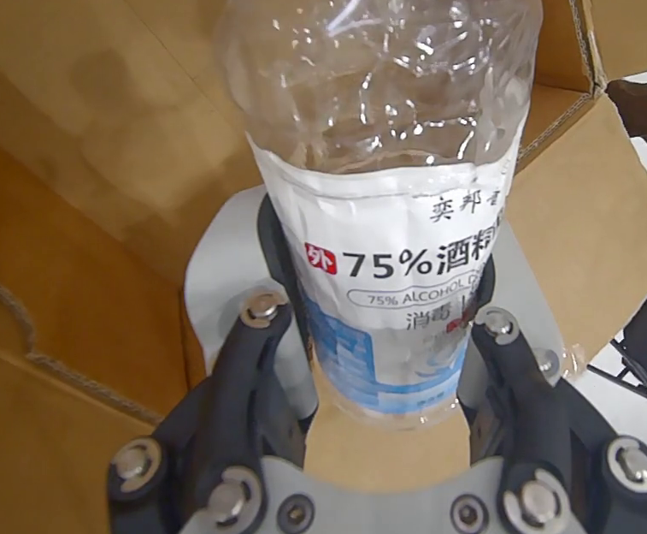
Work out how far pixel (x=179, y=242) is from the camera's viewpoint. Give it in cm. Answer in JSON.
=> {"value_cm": 32.8}
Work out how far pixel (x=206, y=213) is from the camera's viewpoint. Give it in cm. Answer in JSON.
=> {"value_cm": 32.5}
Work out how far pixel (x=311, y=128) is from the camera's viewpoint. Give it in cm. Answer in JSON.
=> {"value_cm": 7.3}
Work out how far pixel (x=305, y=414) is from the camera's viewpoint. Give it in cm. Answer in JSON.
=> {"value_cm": 10.3}
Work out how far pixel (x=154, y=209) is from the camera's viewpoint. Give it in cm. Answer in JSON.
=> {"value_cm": 31.2}
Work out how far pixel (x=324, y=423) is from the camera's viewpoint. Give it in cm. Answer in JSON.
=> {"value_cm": 22.4}
